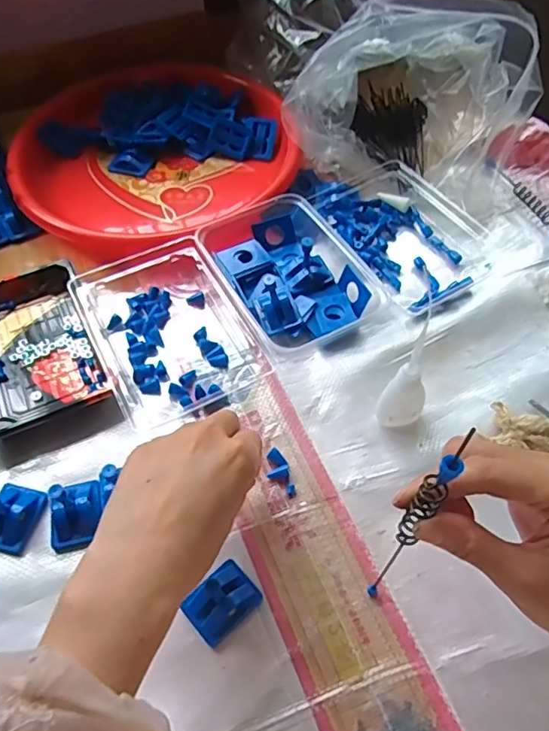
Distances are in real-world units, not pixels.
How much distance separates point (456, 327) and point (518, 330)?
0.054 meters

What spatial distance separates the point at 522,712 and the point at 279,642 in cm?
14.4

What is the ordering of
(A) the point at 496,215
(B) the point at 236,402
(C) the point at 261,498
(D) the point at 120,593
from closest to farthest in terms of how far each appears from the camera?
(D) the point at 120,593, (C) the point at 261,498, (B) the point at 236,402, (A) the point at 496,215

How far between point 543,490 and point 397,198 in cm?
37.6

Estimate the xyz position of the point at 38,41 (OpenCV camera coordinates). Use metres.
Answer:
(-0.290, -0.399, 0.688)

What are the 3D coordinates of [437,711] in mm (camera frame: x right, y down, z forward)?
(93, 198, 318)

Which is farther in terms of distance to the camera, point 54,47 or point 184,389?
point 54,47

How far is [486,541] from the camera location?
0.261 metres

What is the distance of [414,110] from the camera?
0.633 meters

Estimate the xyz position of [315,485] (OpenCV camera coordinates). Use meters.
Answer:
(0.030, 0.086, 0.400)

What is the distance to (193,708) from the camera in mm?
320

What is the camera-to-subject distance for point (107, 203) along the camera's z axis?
58.2 cm

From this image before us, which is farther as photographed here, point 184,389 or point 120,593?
point 184,389

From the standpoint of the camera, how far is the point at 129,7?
0.704m

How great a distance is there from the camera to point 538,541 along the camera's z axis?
263 millimetres

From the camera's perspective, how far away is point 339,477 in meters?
0.405

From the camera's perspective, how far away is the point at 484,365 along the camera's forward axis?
45.7cm

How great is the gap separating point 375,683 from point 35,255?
0.471 m

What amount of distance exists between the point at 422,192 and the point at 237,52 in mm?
299

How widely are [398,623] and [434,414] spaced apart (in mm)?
158

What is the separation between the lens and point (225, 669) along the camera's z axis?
0.335 metres

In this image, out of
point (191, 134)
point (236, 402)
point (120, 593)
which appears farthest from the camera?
point (191, 134)

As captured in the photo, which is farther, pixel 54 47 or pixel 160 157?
pixel 54 47
